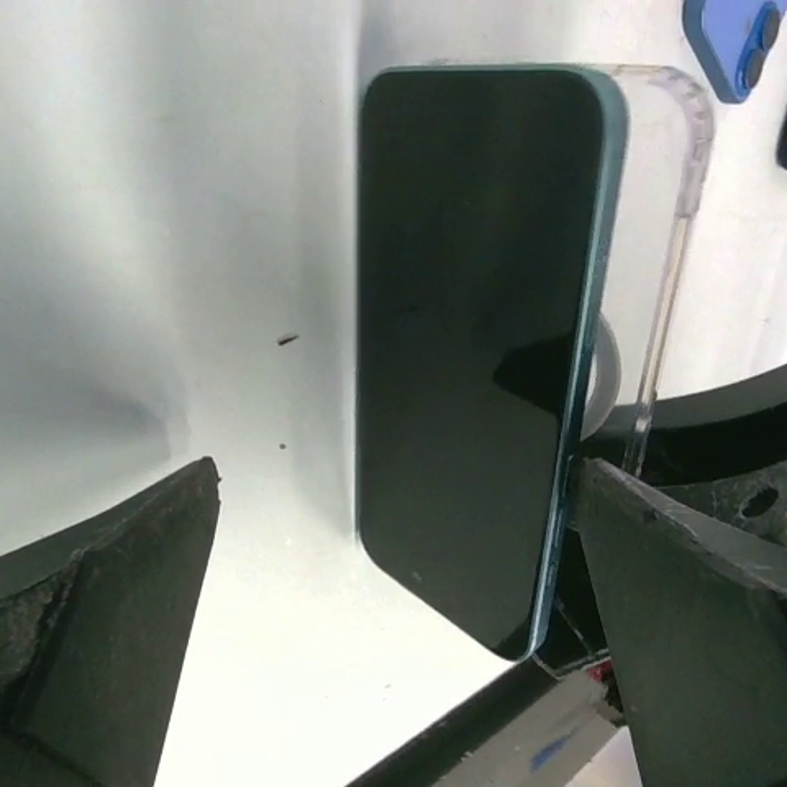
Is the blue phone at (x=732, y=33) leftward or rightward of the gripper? right
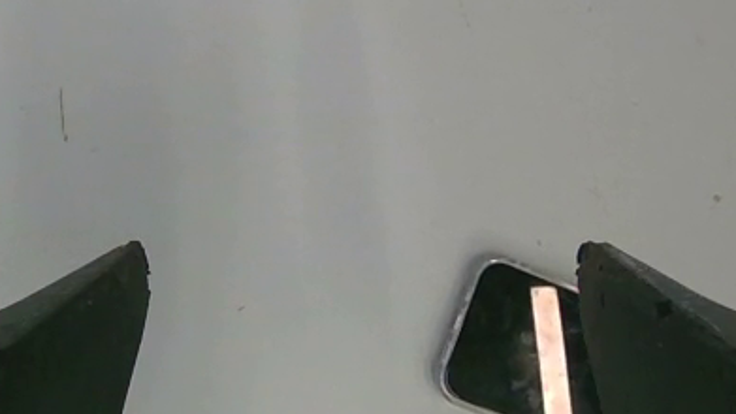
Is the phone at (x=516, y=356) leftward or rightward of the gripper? right
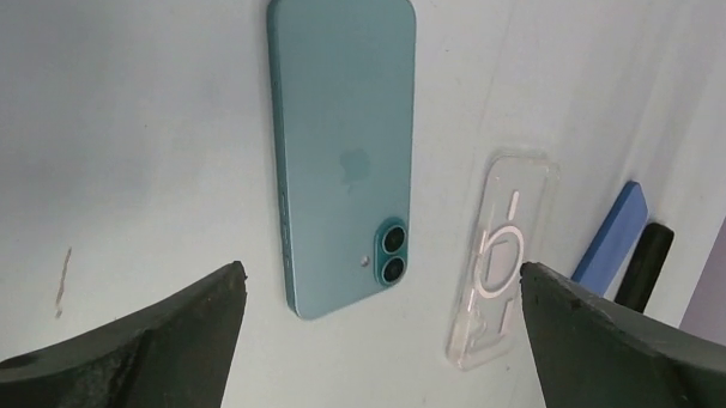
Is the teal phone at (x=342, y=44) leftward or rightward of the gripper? left
